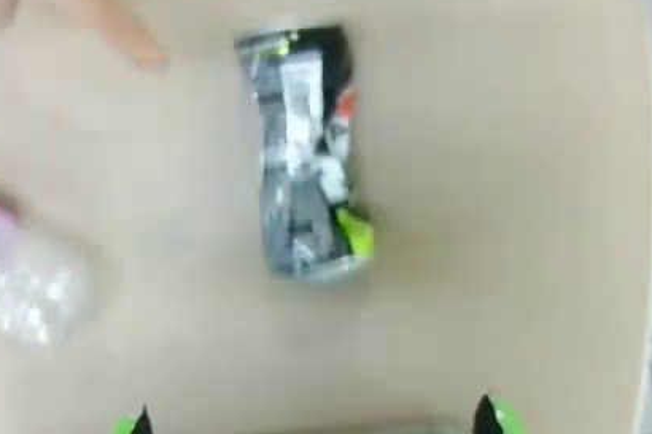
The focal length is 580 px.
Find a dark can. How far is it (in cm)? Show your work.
Location: (304, 155)
Endpoints: (290, 28), (326, 280)
Size in the image = sqrt((326 - 290)^2 + (280 - 28)^2) = 255 px
True size ≈ 11.0 cm
Distance from the camera = focal length * true size / size in the image = 580 * 11.0 / 255 = 25.0 cm
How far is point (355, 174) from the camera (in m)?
0.284
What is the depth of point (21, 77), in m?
0.281
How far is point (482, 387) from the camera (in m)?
0.305
